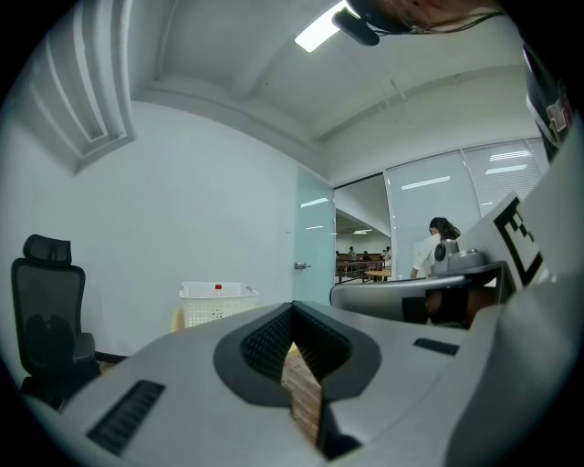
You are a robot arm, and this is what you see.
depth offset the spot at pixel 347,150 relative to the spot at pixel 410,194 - 2.6 feet
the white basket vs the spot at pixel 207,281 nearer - The white basket
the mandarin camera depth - No mandarin visible
